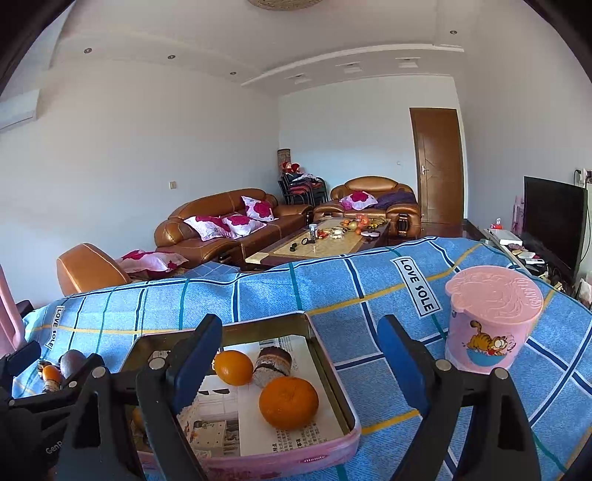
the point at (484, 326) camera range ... 0.13 m
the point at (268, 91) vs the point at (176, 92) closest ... The point at (176, 92)
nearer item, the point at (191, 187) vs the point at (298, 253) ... The point at (298, 253)
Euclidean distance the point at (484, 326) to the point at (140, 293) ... 0.42 m
